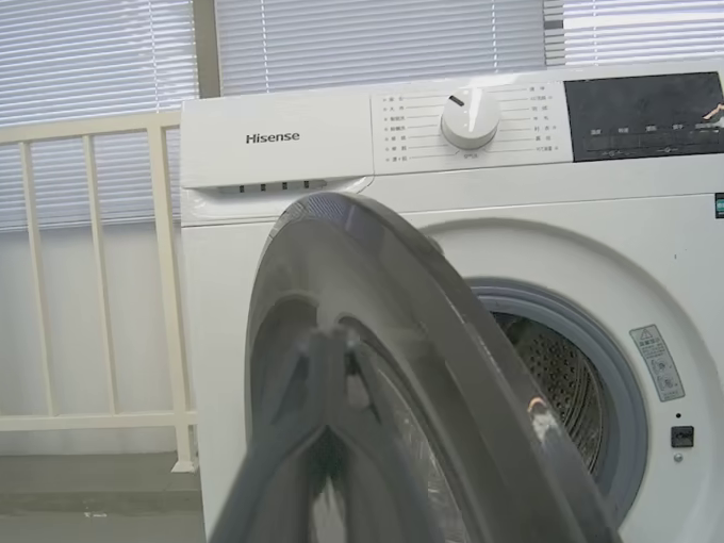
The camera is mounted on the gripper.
### How wide does the dial measure?
a: 2.9 cm
b: 1.6 cm
c: 0.9 cm
d: 5.3 cm
d

### Camera distance of the dial?
a: 32.1 cm
b: 48.7 cm
b

